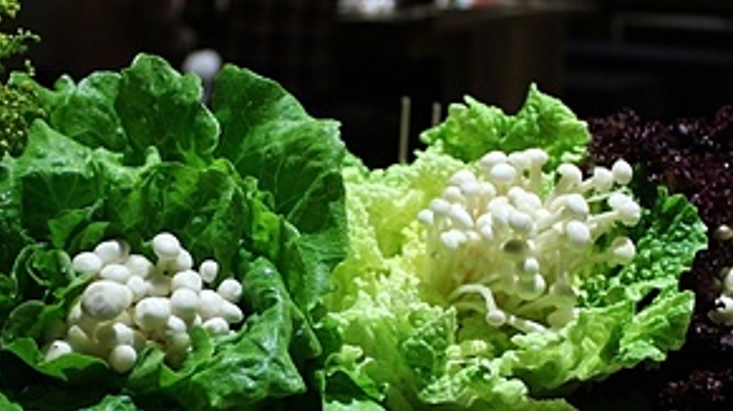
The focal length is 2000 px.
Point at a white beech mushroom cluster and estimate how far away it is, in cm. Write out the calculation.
Pixel: (527, 235)
Endpoints: (431, 263), (636, 202)
Span in the image = √((636 − 431)² + (263 − 202)²) = 214 px
Physical span ≈ 10.5 cm
Distance from the camera = focal length × physical span ÷ span in the image = 2000 × 10.5 ÷ 214 = 98.1 cm
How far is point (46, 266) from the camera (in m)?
0.894
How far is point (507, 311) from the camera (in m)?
0.989
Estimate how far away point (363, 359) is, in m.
0.964
